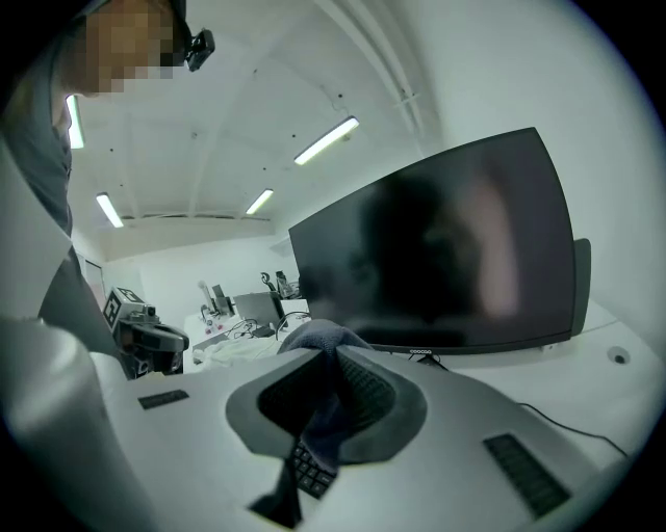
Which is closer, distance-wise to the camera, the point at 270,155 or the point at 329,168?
the point at 270,155

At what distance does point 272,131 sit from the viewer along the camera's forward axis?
195.2 cm

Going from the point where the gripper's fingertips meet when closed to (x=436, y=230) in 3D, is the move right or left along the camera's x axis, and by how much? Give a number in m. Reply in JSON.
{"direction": "right", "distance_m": 0.187}

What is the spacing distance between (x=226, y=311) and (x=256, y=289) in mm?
2579

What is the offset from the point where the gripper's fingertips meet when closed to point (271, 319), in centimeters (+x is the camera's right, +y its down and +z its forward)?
(-37.6, 26.9, 81.4)

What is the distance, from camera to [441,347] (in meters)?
0.263

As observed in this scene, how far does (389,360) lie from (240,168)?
146.26 inches

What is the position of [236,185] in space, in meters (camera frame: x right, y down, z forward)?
(-2.184, -1.890, 3.030)

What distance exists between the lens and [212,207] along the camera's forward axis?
3.495 meters

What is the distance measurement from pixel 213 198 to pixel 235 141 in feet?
6.291

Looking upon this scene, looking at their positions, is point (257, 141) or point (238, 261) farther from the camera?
point (238, 261)

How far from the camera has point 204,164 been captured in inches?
80.60

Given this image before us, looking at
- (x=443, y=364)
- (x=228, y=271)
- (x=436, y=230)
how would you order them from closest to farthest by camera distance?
(x=436, y=230)
(x=443, y=364)
(x=228, y=271)

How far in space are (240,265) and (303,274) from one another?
462.4cm

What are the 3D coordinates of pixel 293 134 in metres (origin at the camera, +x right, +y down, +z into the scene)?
(-0.650, -2.260, 2.150)

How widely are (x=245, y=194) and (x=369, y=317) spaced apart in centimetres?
438.8

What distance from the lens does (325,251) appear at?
0.399 metres

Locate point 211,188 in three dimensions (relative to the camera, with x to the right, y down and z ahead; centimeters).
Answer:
(-268.2, -177.2, 277.6)

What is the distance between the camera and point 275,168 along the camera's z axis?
2926 millimetres

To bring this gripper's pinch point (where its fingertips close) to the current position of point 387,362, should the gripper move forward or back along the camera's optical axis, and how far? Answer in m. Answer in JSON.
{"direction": "back", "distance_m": 0.031}

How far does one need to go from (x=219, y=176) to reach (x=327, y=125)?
2299 mm

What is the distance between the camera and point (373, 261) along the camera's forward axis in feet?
1.070

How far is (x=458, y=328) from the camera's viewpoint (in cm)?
24.0

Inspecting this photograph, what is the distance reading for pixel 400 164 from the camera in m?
2.423

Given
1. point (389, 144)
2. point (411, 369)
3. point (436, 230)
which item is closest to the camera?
point (411, 369)

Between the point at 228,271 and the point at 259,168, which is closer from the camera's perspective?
the point at 259,168

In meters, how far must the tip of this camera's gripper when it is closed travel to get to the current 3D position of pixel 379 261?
0.244
